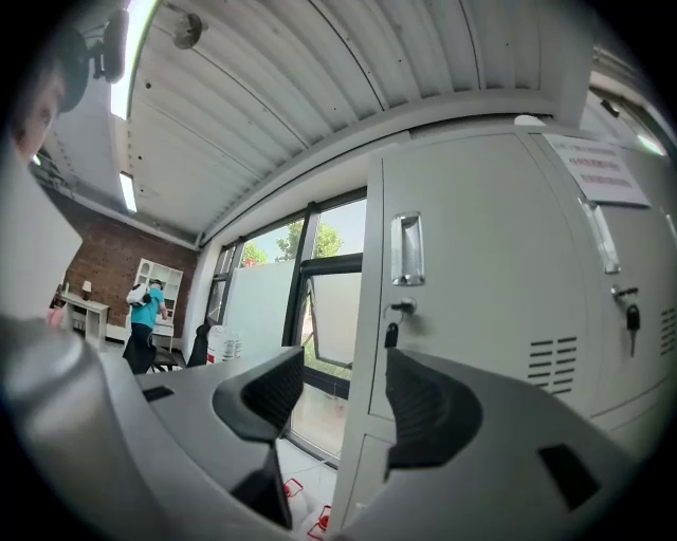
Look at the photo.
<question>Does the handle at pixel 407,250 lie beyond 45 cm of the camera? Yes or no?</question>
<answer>No.</answer>
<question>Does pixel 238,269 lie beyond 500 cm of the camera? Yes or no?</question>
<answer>No.</answer>
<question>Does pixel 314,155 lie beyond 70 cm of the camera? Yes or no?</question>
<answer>Yes.</answer>
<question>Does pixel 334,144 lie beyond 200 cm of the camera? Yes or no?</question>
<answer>No.</answer>
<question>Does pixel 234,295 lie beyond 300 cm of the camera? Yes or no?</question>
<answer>No.</answer>
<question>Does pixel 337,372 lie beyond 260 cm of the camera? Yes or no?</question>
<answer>No.</answer>
